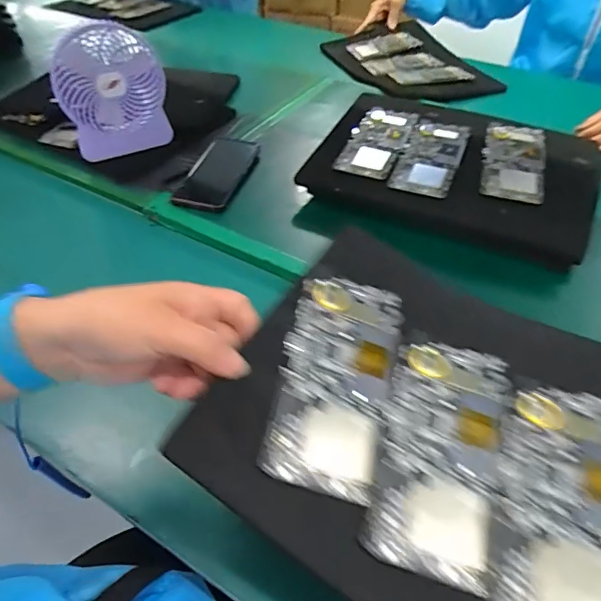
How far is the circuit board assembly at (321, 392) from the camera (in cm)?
31.9
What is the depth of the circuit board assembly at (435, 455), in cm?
30.6
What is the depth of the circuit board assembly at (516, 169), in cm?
61.1
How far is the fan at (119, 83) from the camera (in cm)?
64.4
